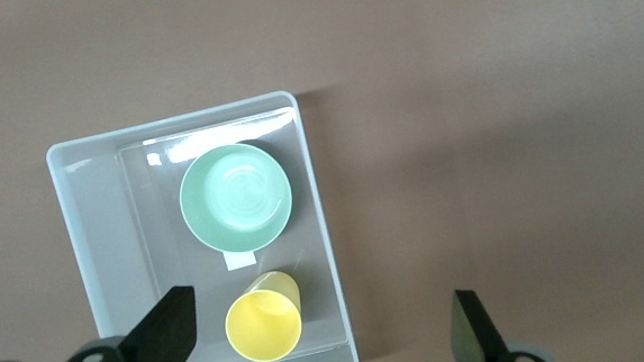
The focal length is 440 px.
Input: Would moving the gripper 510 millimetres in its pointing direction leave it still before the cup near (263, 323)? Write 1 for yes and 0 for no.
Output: 0
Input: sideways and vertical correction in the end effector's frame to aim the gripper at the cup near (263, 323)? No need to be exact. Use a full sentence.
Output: The sideways and vertical offset from the gripper's axis to the cup near (263, 323) is 4 inches left and 6 inches down.
